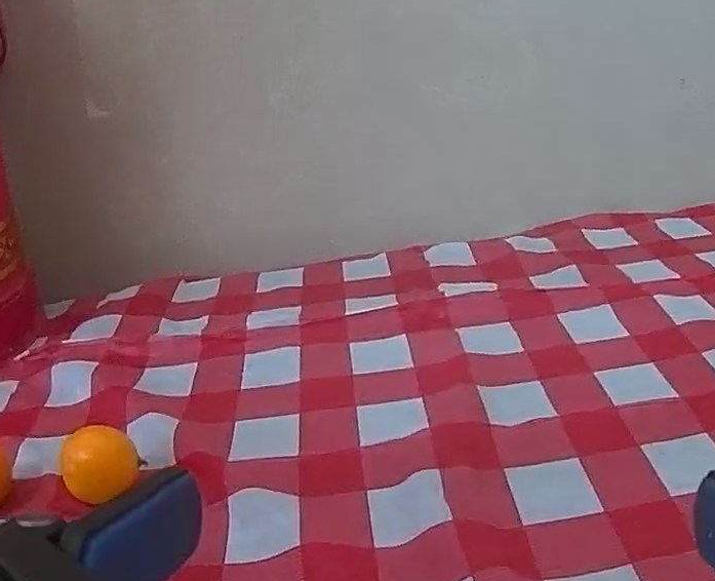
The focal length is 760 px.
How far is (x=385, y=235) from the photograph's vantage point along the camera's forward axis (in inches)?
20.80

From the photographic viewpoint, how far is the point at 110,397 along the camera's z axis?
36.2 cm

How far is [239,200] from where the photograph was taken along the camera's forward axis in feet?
1.690

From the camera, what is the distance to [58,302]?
529 mm

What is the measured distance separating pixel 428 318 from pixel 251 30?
0.225 metres

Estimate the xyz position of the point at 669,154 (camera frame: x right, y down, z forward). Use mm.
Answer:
(226, -100, 519)

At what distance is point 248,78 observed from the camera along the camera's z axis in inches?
19.19

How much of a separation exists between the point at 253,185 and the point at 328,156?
0.054 meters

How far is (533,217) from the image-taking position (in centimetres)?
53.0

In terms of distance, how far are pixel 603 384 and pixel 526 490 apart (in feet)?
0.267

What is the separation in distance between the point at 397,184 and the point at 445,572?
1.089 ft

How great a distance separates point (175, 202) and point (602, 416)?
329 millimetres

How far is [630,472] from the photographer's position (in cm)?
26.5

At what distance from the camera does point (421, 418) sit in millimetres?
318

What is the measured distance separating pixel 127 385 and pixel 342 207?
0.209 meters

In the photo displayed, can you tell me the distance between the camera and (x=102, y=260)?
1.713 feet

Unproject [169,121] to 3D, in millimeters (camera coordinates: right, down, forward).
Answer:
(-127, -112, 494)

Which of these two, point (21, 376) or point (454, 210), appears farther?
point (454, 210)

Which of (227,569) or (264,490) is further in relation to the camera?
(264,490)

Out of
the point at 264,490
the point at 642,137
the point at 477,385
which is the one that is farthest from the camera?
the point at 642,137

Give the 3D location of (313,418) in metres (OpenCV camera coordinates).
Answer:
(-0.020, 0.056, 0.332)

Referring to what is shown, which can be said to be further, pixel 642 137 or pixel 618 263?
pixel 642 137

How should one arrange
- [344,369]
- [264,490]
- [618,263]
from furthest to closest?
1. [618,263]
2. [344,369]
3. [264,490]
